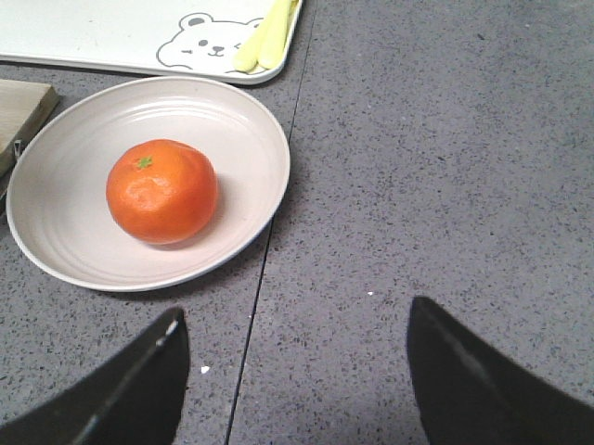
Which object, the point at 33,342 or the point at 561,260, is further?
the point at 561,260

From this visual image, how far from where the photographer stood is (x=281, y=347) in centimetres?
27.6

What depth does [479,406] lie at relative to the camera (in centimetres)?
7.5

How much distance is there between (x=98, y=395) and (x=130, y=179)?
0.23 meters

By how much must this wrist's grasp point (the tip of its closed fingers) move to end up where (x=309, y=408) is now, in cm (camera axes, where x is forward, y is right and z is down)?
(13.8, 0.6, 7.7)

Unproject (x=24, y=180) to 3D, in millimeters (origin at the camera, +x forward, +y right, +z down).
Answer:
(334, -195, -23)

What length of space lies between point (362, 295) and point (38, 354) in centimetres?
20.1

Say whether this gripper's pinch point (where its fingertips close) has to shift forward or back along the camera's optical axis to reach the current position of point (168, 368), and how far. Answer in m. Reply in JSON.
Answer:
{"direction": "back", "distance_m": 0.021}

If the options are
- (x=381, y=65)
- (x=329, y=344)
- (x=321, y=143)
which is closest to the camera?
(x=329, y=344)

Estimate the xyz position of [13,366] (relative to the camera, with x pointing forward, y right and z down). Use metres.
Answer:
(0.273, -0.166, 0.092)

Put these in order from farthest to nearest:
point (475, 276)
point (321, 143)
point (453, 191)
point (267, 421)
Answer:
point (321, 143) > point (453, 191) > point (475, 276) > point (267, 421)

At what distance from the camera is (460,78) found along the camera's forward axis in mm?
422

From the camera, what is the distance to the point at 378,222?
0.33 m

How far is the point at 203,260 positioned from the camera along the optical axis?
305mm

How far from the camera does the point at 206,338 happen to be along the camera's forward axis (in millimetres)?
280

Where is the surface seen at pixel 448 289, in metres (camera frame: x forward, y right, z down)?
(0.295, 0.100, 0.050)

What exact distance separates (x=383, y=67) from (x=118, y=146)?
9.85 inches

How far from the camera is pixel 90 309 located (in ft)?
0.97

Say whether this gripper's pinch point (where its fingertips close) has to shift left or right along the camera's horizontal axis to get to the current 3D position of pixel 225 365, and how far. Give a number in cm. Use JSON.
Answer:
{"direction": "left", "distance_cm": 4.4}

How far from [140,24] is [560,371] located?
0.47m

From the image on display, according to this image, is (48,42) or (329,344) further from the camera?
(48,42)

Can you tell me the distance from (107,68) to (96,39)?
5.7 cm

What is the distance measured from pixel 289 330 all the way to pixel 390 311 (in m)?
0.07

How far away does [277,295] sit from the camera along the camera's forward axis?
0.30 m

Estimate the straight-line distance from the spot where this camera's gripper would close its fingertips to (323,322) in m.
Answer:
0.17

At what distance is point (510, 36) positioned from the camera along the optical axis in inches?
18.02

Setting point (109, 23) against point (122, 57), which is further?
point (109, 23)
